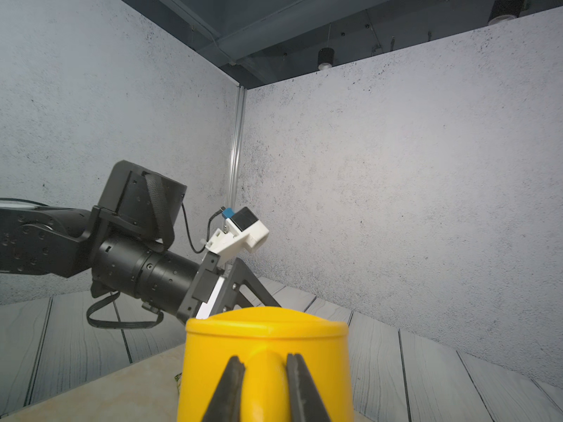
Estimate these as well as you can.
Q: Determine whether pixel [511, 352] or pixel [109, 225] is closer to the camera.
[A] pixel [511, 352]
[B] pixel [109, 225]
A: B
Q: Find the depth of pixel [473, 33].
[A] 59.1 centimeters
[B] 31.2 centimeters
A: A
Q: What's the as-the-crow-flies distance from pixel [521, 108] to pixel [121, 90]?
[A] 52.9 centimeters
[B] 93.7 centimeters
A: B
